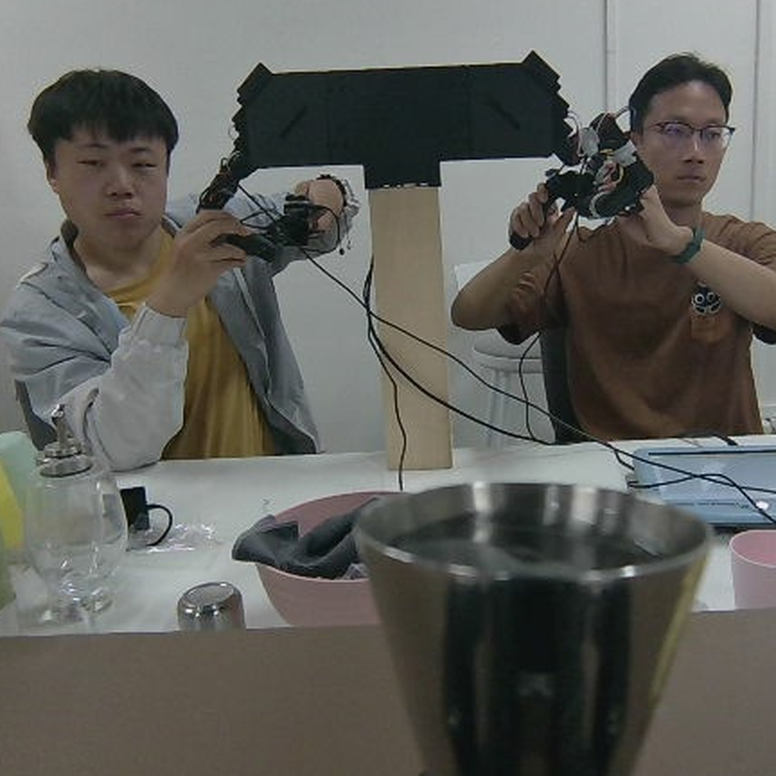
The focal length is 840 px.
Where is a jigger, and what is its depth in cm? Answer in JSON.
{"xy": [532, 602], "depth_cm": 16.0}
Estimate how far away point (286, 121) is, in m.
1.078
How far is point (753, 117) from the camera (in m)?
2.365
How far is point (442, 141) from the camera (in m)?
1.083
